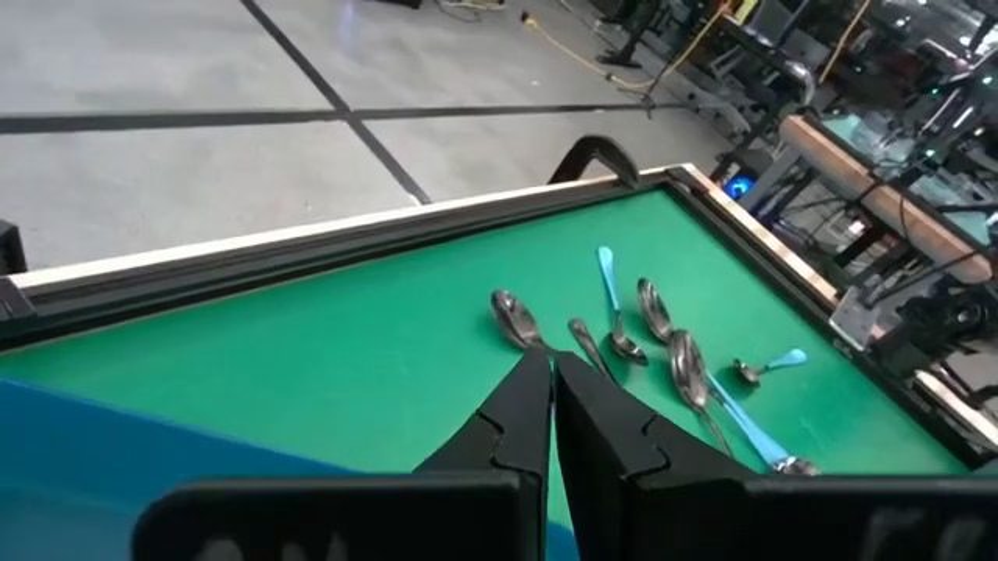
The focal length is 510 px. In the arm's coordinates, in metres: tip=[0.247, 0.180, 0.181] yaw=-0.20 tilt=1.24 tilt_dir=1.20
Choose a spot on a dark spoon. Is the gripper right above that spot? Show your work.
Dark spoon: pixel (518, 324)
Going straight down, the gripper lands: below the picture
Offset right in the picture ≈ 0.079 m
Offset up in the picture ≈ 0.194 m
Picture right, in the arm's axes = (cos(yaw), sin(yaw)) = (cos(-0.20), sin(-0.20)) = (0.980, -0.199)
Picture up, in the arm's axes = (-sin(yaw), cos(yaw)) = (0.199, 0.980)
Move = offset right · picture right + offset up · picture up = 0.079 · (0.980, -0.199) + 0.194 · (0.199, 0.980) = (0.116, 0.174) m
Target = tip + move = (0.247, 0.180) + (0.116, 0.174) = (0.363, 0.354) m
Length of the move = √(0.116² + 0.174²) = 0.209 m
Lined up (within 0.02 m)? 0.209 ≥ 0.02, so no
